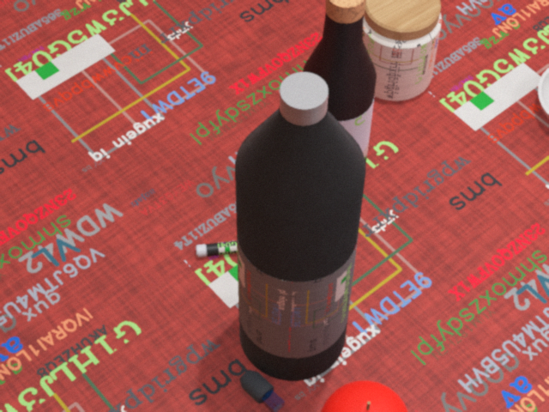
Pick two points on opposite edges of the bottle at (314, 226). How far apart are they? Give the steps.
Actual size ≈ 8.4 cm
Edge pixels: (237, 226), (358, 226)
Apparent size = 358 − 237 = 121 px
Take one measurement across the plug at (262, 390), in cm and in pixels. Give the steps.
Actual size ≈ 1.7 cm
Edge pixels: (254, 399), (269, 384)
Apparent size = √((269 − 254)² + (399 − 384)²) = 21 px
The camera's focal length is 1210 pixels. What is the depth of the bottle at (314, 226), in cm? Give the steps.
Depth = focal length × actual size ÷ apparent size = 1210 × 8.4 ÷ 121 = 84.0 cm
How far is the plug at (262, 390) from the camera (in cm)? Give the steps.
Depth = focal length × actual size ÷ apparent size = 1210 × 1.7 ÷ 21 = 98.0 cm
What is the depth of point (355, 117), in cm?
98.7
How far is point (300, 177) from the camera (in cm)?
77.5
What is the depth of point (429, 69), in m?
1.13
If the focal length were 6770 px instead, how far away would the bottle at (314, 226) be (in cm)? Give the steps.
Depth = focal length × actual size ÷ apparent size = 6770 × 8.4 ÷ 121 = 470.0 cm
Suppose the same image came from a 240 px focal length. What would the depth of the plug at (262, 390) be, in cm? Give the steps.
Depth = focal length × actual size ÷ apparent size = 240 × 1.7 ÷ 21 = 19.4 cm
